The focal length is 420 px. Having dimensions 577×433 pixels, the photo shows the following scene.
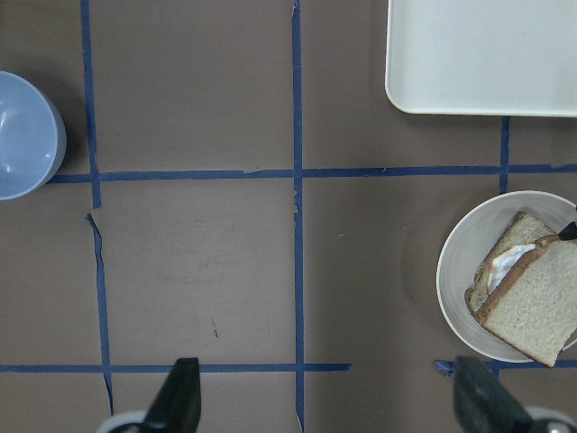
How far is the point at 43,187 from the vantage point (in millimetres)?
498

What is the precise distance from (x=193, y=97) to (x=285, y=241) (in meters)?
0.198

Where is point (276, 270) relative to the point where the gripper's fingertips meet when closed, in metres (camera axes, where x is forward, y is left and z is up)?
(0.344, 0.030, -0.005)

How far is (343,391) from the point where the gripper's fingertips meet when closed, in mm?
396

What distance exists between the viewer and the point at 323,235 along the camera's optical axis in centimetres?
49.9

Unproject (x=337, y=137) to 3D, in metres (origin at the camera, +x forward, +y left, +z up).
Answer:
(0.486, -0.054, 0.094)

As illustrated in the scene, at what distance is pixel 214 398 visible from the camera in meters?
0.522

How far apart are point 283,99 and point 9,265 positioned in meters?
0.388

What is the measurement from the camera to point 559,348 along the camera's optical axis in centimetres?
47.3

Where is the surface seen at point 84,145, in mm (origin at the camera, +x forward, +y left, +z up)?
(491, 243, 85)

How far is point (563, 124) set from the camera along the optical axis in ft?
1.578

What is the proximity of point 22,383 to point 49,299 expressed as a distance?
0.386ft

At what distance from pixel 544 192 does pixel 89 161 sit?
52.0 cm

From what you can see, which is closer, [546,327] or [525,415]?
[525,415]

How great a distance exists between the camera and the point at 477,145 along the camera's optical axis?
485mm

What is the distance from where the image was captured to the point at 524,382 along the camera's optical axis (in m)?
0.519

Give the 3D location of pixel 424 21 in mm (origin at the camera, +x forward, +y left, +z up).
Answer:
(469, -150, 221)

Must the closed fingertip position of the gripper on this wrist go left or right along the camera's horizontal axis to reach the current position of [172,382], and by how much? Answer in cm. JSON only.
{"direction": "left", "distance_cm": 4.8}

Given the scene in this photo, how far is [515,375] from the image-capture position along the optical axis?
51.9 centimetres

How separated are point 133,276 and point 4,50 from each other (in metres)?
0.302

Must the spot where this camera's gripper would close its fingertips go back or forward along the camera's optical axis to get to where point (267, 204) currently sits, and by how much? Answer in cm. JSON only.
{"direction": "forward", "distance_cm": 33.5}

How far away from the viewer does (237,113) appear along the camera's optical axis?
48.5 cm

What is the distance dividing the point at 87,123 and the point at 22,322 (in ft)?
0.852

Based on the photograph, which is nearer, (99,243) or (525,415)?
(525,415)
